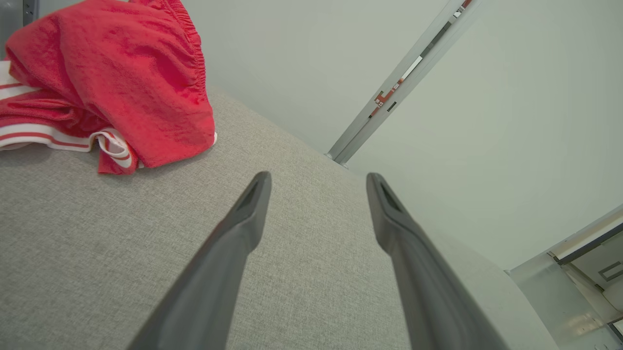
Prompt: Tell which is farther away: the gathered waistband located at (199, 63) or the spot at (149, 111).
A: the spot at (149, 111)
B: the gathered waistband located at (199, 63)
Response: B: the gathered waistband located at (199, 63)

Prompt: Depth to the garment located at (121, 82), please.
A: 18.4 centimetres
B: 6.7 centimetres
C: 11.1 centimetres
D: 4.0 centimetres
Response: A: 18.4 centimetres

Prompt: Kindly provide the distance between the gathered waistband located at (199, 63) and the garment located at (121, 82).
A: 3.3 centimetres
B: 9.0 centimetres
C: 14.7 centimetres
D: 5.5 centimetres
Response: B: 9.0 centimetres

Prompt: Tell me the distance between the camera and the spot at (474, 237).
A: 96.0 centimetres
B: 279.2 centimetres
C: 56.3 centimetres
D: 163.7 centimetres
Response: A: 96.0 centimetres

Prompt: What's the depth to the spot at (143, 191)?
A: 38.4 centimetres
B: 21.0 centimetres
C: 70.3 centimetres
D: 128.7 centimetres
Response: B: 21.0 centimetres

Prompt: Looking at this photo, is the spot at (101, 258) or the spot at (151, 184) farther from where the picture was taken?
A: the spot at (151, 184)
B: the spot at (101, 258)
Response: A: the spot at (151, 184)

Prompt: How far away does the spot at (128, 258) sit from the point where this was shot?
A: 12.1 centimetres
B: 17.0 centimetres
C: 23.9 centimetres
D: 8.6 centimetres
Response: B: 17.0 centimetres

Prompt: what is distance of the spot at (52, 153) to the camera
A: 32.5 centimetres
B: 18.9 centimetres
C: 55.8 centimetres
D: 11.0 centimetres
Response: B: 18.9 centimetres

